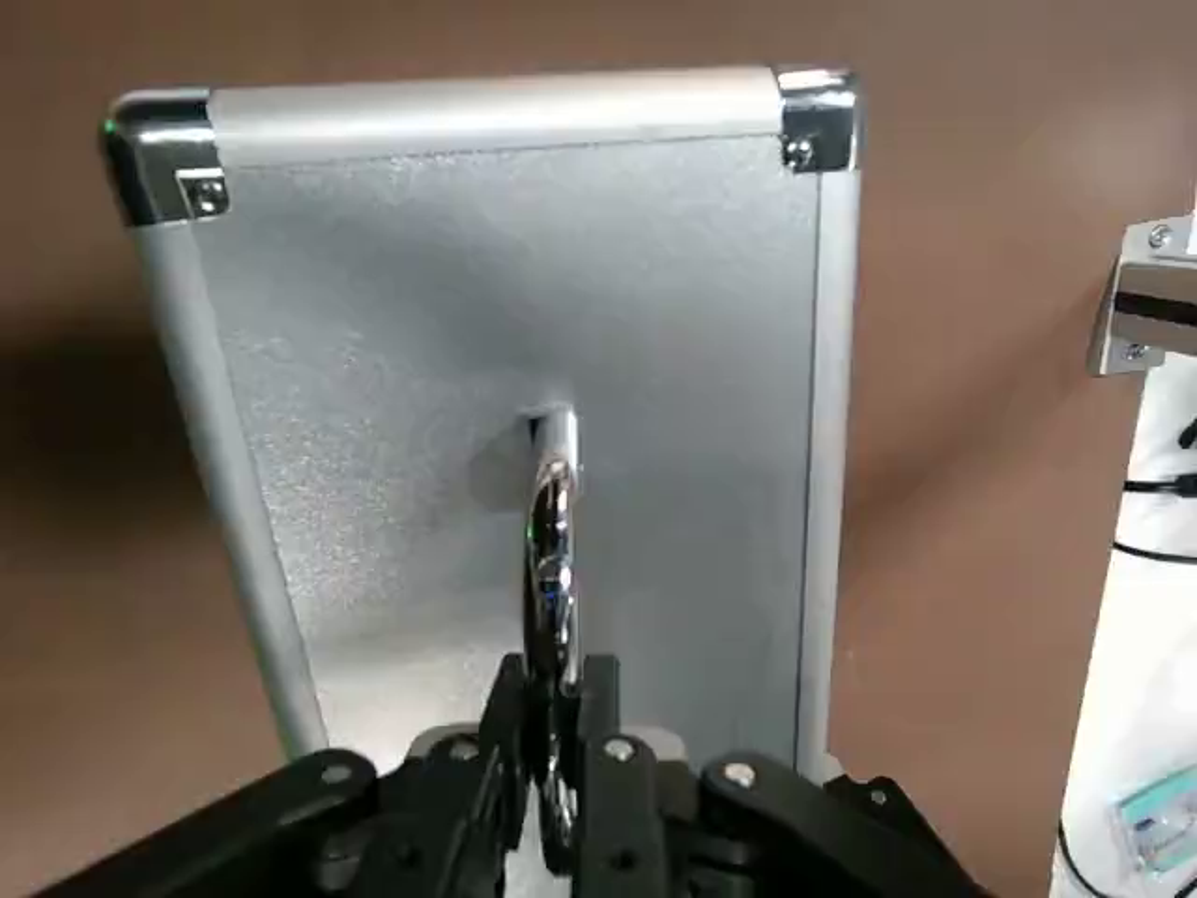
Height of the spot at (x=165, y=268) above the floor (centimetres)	15.7
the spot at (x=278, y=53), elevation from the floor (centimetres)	0.0
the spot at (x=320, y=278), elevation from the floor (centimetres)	15.8
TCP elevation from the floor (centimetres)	18.9
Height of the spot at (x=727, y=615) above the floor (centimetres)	16.0
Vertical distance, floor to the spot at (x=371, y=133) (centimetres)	15.5
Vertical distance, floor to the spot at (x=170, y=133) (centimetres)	15.6
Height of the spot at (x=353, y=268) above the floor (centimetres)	15.8
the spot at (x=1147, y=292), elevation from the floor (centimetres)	2.1
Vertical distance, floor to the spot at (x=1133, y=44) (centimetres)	0.0
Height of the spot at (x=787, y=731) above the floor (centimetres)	16.0
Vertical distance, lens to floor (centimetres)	31.4
